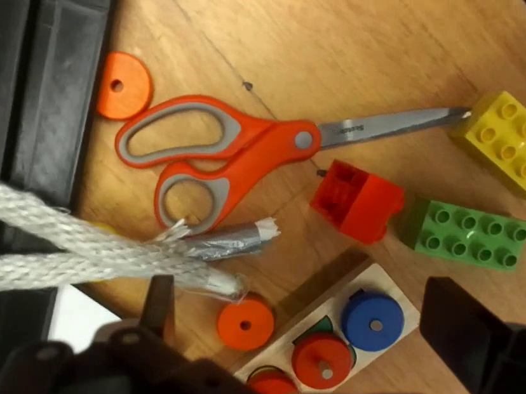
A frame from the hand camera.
**Question:** camera to the wooden holder distance pls
A. 51 cm
B. 92 cm
C. 28 cm
**Answer:** C. 28 cm

**Question:** Measure the width of the green block at <471, 233> from the image.
A. 3 cm
B. 1 cm
C. 2 cm
**Answer:** A. 3 cm

**Question:** Report the point-to-point distance between the blue disc at <371, 311> and the green block at <471, 233>.
A. 15 cm
B. 21 cm
C. 7 cm
D. 10 cm
**Answer:** C. 7 cm

**Question:** Distance, the wooden holder at <379, 276> to the small orange token at <246, 337>?
A. 6 cm
B. 4 cm
C. 3 cm
D. 9 cm
**Answer:** D. 9 cm

**Question:** For the green block at <471, 233> and the red block at <357, 202>, which is farther from the camera?
A. the green block
B. the red block
**Answer:** A. the green block

